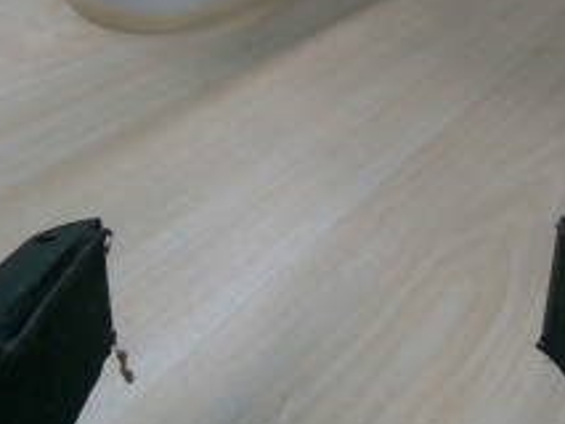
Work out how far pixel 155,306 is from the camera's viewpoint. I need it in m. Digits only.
0.168

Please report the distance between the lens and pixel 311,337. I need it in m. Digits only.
0.172

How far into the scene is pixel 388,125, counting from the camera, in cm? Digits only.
24.2

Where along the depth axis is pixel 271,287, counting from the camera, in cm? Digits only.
18.1

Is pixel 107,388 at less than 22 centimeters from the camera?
yes

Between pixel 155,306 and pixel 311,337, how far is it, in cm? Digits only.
4.7

